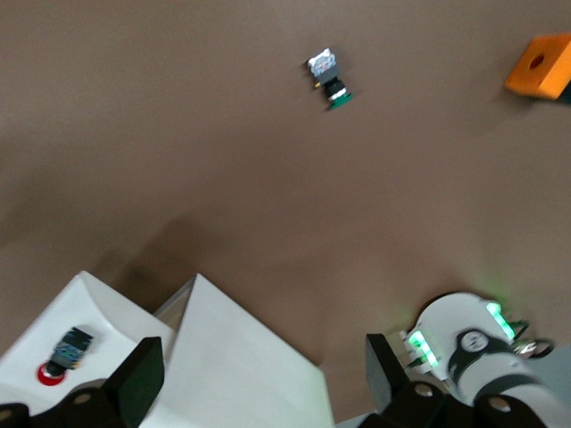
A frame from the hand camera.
- Estimate the distance between the camera and pixel 60,153. I need it in cm. A rough figure will do.
- ~53 cm
- Estimate the distance between the camera and the cabinet at pixel 241,357. I need it in cm. A rough figure will do.
- ~55 cm
- Estimate the distance between the camera and pixel 310,308. I need it in cm. A rough figure will do.
- ~68 cm
- Estimate the distance between the camera and pixel 426,19. I need it in cm. A rough figure will do.
- ~48 cm
